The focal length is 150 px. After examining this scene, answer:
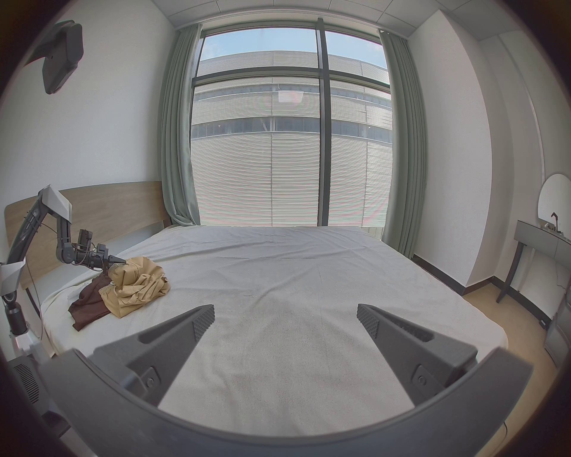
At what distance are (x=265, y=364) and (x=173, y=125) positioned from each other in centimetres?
188.2

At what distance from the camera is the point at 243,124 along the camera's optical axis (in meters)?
1.338

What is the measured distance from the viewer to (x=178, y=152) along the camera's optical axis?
1212 millimetres

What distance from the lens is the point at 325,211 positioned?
147.8 centimetres

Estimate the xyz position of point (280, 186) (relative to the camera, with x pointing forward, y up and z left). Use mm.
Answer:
(1526, 421, 53)

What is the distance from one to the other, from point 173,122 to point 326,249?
5.868 ft

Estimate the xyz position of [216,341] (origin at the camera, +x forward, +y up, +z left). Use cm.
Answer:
(33.7, -30.2, 18.7)

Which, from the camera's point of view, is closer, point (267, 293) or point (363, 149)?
point (267, 293)

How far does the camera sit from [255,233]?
49.57 inches

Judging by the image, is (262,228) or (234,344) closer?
(234,344)

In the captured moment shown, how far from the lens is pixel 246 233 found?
1.257 metres

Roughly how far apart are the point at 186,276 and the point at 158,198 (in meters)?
1.122

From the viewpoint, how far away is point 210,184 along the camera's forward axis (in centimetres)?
147.1

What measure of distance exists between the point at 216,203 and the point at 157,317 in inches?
51.81

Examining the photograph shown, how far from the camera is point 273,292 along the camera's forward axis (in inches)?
21.36

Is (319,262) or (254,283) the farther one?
(319,262)

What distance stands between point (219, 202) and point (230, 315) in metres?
1.331

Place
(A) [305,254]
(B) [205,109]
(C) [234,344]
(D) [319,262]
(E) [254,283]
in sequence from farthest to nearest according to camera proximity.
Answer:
1. (B) [205,109]
2. (A) [305,254]
3. (D) [319,262]
4. (E) [254,283]
5. (C) [234,344]

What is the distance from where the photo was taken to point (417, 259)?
1.412m

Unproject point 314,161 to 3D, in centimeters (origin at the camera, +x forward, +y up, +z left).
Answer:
(147.0, 68.4, -29.3)

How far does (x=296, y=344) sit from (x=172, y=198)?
62.88 inches

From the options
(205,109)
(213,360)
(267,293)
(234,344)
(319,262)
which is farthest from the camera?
(205,109)

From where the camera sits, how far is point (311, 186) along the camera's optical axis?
5.047 feet
